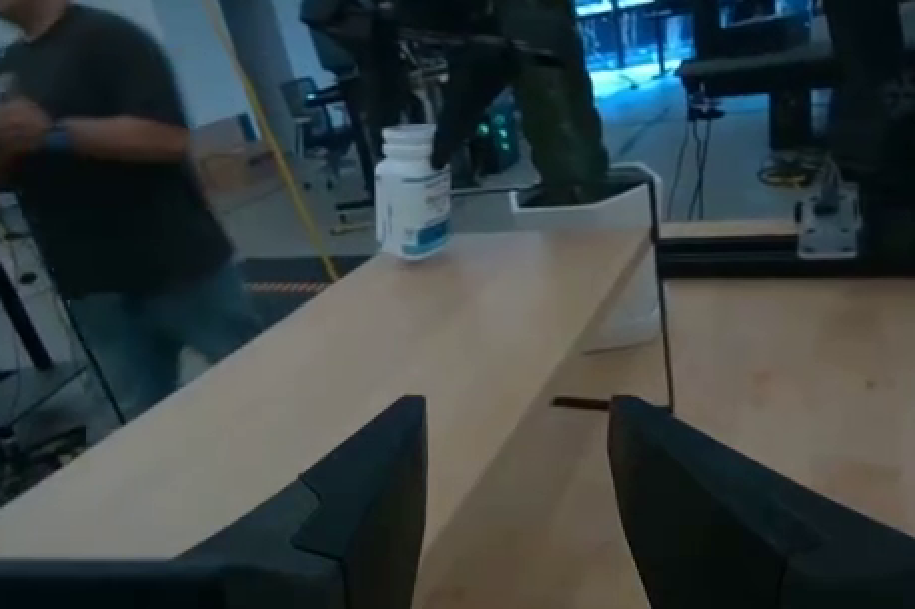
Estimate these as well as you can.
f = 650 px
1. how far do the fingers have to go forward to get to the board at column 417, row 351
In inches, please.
around 8.3 in
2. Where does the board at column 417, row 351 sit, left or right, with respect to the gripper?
left
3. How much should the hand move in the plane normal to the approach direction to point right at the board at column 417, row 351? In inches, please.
1.3 in left, then 3.0 in down
